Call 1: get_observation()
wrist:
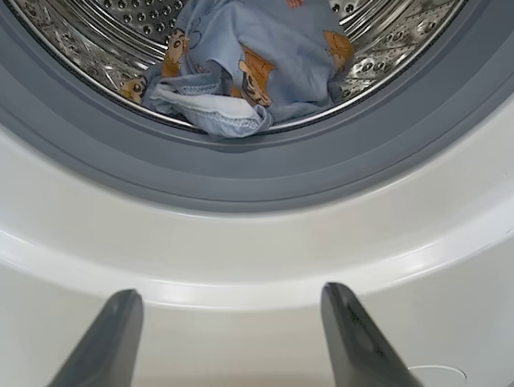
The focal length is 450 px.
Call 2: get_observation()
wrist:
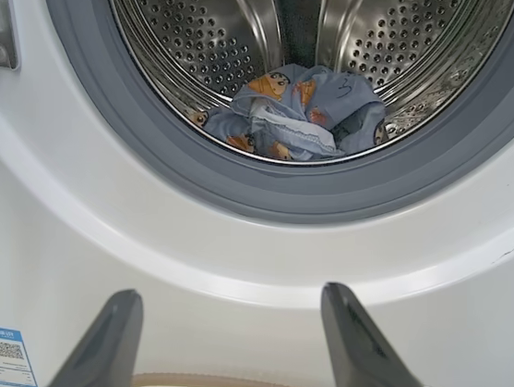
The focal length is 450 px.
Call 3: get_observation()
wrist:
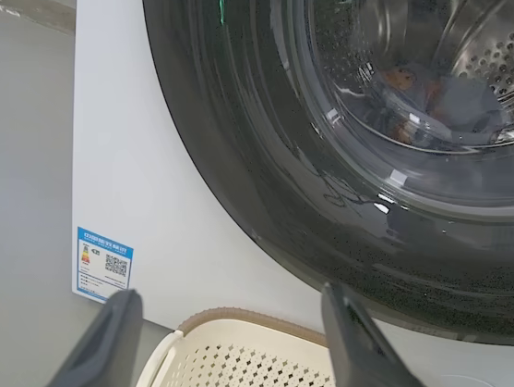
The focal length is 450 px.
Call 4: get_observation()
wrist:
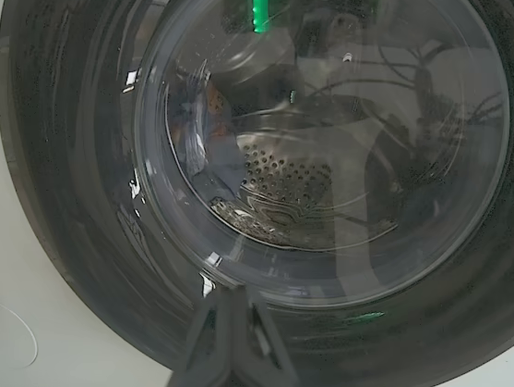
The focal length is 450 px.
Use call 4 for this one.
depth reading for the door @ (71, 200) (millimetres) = 354
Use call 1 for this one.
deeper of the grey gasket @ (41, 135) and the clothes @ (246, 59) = clothes
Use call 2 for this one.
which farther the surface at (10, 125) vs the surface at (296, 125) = surface at (296, 125)
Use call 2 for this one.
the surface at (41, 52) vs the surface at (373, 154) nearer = surface at (41, 52)
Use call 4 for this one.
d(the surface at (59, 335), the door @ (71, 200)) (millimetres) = 199
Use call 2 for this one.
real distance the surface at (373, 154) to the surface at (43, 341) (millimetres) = 351
